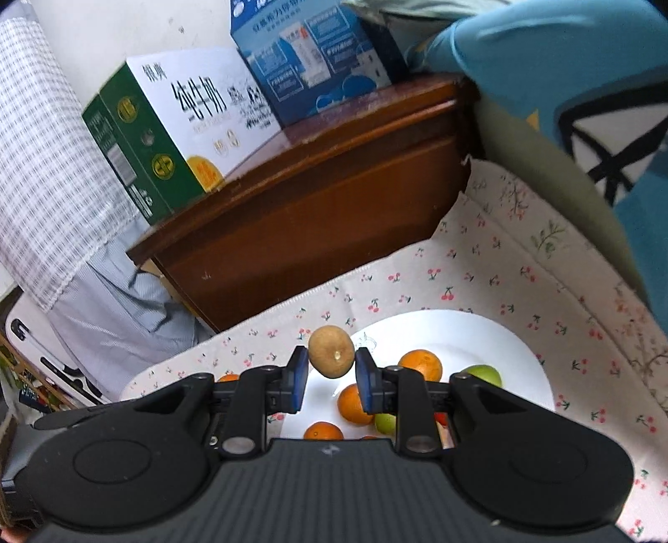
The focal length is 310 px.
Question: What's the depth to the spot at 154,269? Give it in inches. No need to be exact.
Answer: The spot at 154,269 sits about 24 inches away.

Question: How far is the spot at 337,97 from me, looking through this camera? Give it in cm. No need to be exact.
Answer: The depth is 46 centimetres.

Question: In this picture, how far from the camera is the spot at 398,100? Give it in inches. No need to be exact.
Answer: 10 inches from the camera.

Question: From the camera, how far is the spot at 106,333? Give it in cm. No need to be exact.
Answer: Roughly 55 centimetres from the viewpoint.

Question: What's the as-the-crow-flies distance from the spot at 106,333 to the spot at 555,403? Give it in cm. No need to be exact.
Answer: I'd say 76 centimetres.

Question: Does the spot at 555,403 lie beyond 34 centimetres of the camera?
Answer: no

